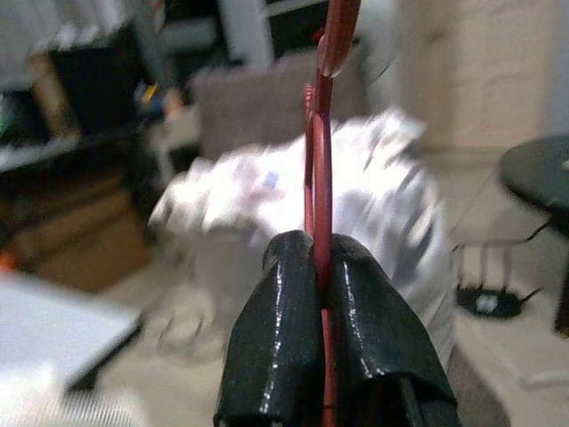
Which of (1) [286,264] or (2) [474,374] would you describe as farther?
(2) [474,374]

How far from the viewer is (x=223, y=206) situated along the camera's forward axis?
40.3 cm

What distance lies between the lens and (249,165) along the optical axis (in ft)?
1.686

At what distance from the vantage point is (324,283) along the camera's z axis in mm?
77

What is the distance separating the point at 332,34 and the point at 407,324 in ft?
0.192

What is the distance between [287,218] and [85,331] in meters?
0.225

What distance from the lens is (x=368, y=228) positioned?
34.8cm

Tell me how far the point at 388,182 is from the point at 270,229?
13.4cm

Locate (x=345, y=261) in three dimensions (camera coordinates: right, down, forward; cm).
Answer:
(1.1, 1.0, 7.4)

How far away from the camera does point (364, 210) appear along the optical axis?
1.136 ft

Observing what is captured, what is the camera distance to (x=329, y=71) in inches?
3.09

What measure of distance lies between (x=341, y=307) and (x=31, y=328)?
36.6 centimetres

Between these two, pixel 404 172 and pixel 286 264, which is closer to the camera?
pixel 286 264

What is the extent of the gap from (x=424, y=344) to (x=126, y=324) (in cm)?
31.3

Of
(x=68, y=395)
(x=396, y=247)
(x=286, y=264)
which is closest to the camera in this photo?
(x=286, y=264)

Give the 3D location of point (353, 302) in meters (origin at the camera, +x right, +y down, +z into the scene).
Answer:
(0.011, 0.016, 0.065)

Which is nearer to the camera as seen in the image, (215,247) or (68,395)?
(68,395)

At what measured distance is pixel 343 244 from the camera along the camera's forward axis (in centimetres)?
8.1

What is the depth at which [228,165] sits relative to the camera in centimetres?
49.7

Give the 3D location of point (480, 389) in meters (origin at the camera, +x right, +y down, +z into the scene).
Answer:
(0.269, 0.250, 0.509)

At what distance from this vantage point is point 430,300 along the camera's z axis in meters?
0.452

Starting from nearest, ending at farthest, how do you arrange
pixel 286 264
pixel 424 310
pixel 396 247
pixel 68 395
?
pixel 286 264, pixel 68 395, pixel 396 247, pixel 424 310

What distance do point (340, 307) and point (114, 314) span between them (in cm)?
32.6
